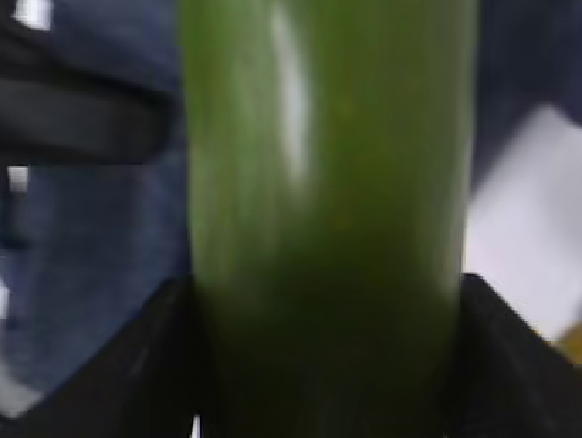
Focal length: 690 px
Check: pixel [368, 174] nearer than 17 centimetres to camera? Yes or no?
yes
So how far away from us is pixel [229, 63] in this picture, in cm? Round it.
I'd say 9 centimetres.
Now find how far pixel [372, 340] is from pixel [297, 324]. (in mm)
roughly 11 millimetres
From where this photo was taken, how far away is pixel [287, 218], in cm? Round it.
Close to 9 centimetres.
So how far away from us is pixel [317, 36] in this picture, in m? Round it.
Its depth is about 0.08 metres.
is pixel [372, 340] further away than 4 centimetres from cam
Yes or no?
yes
